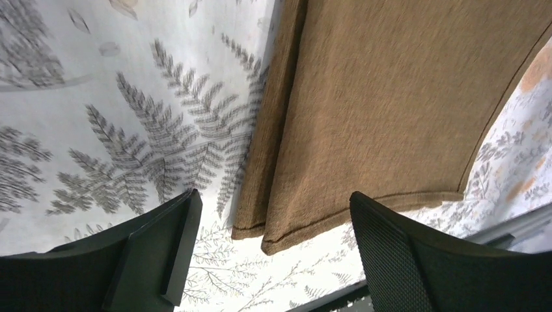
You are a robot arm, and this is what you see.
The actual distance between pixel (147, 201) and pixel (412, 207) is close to 23.2 cm.
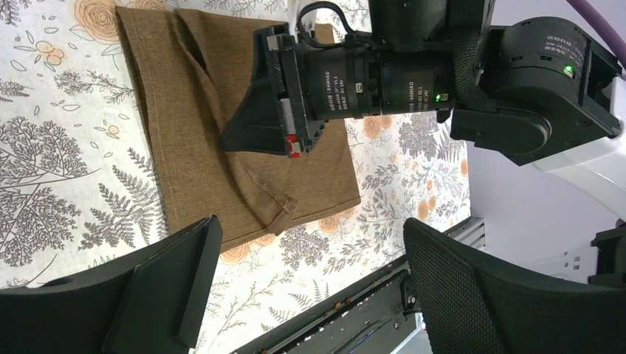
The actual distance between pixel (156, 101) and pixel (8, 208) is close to 13.3 cm.
